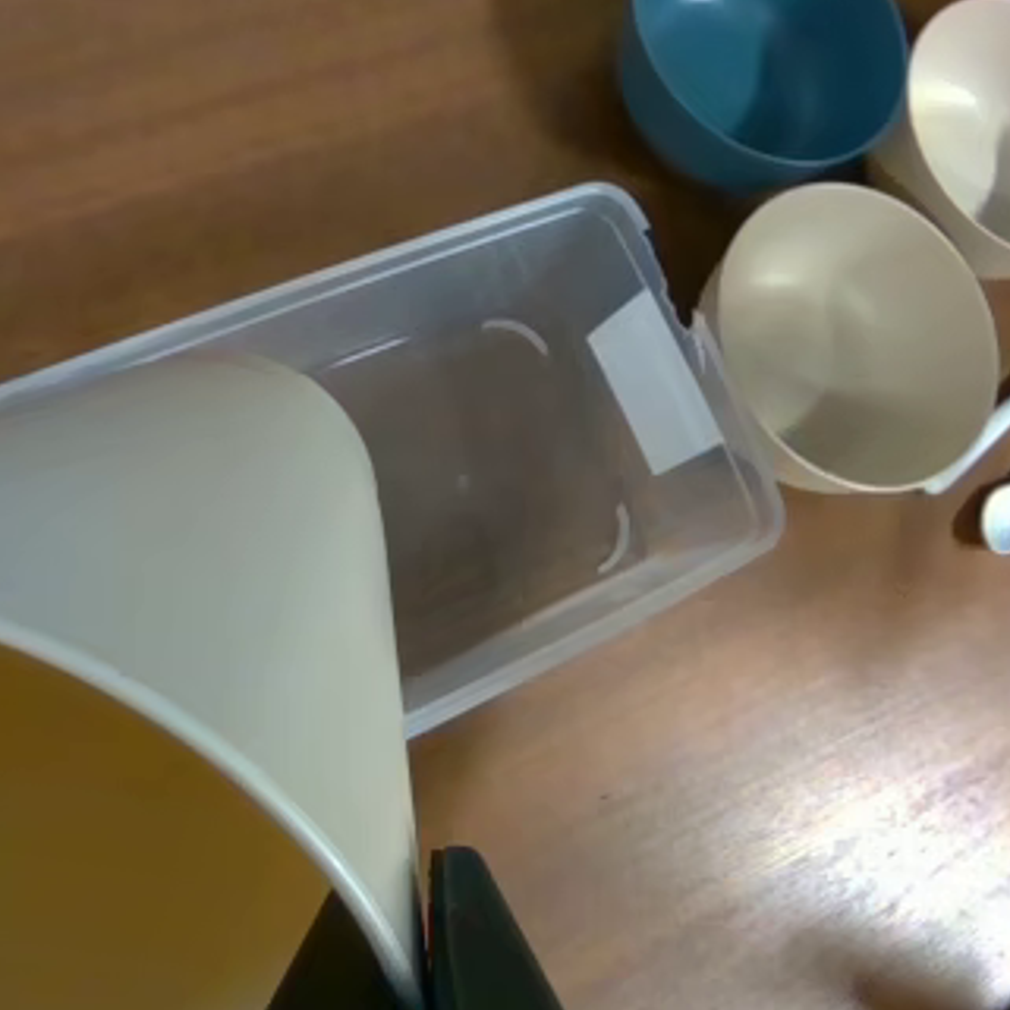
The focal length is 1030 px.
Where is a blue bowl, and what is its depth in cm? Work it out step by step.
Location: (759, 64)
Edge pixels: (621, 83), (904, 83)
Size in the image = 904 - 621 = 283 px
Physical size ≈ 16.5 cm
Depth = focal length · physical size / size in the image = 1030 · 16.5 / 283 = 60.1 cm
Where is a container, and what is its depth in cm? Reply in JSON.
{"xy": [580, 495], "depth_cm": 53.8}
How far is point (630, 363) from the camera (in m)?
0.51
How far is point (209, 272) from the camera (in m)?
0.51
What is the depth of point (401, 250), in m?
0.43
